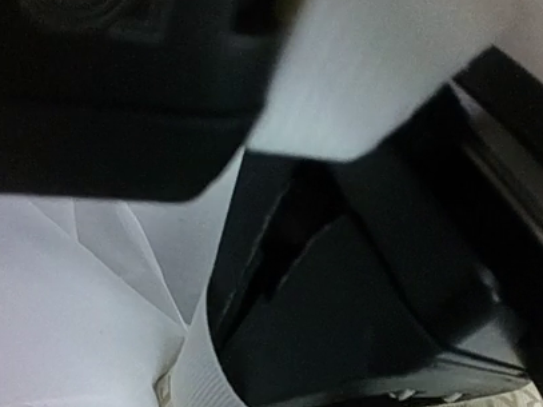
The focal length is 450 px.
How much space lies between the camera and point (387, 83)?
36 mm

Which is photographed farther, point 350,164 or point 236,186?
point 236,186

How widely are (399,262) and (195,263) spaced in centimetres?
15.0

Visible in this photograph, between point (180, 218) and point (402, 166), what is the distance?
155 mm

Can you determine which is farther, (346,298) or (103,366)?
(103,366)

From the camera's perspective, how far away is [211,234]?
198 millimetres

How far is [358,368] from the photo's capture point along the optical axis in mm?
51

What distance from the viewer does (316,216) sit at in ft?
0.23

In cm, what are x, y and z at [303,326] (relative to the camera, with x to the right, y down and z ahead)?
(0.4, 1.7, 6.2)

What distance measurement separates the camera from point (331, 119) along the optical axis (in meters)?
0.04

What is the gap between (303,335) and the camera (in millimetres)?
62

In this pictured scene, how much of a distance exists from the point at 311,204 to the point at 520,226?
3.3cm

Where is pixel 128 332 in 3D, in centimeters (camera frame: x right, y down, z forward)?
(-4.8, 4.2, 14.3)

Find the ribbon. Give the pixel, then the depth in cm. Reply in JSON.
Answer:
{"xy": [210, 391], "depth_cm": 8.3}

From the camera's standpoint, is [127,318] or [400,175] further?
[127,318]

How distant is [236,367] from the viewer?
0.08 m

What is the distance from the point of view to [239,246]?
7.7 cm

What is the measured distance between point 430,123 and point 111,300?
126mm
